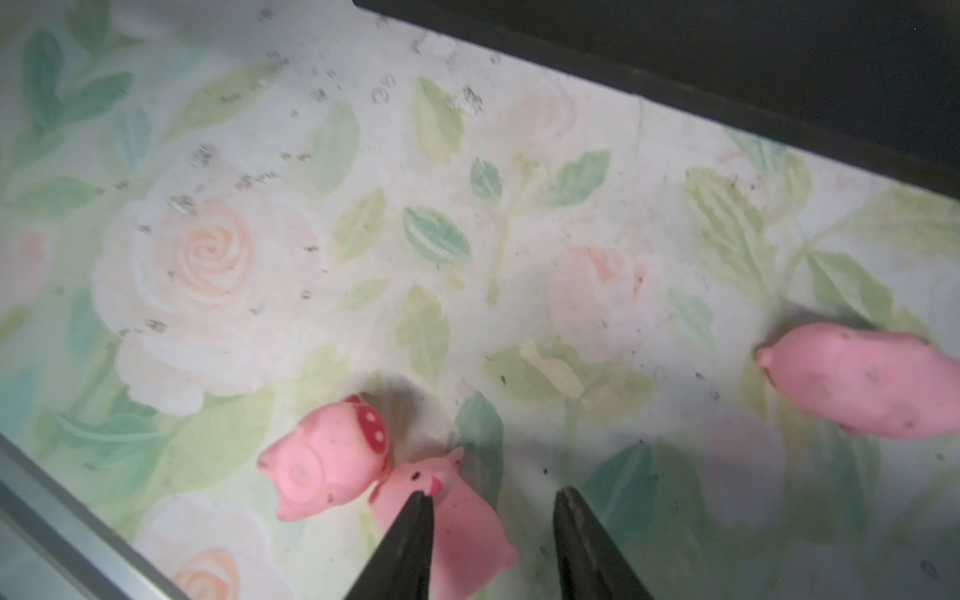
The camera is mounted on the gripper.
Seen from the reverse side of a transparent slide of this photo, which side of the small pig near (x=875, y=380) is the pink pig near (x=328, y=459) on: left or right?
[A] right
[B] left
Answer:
A
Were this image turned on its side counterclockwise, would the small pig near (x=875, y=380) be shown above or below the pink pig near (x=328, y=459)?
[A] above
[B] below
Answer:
A
